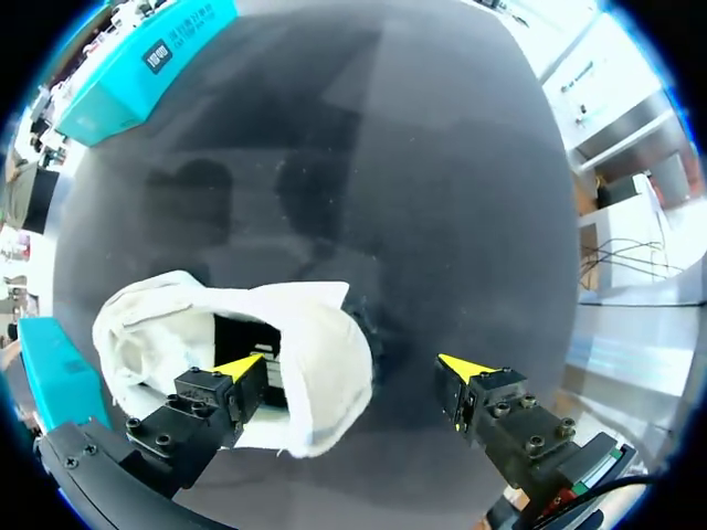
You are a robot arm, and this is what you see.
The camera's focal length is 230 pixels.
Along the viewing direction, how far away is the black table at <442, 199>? 19.1cm, roughly.
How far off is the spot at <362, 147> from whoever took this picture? It's roughly 19.4cm from the lens.
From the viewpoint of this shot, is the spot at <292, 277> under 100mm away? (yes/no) No
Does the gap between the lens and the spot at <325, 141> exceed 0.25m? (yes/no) No
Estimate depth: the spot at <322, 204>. Close to 18.9cm.
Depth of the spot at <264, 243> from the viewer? Maybe 18.7cm.
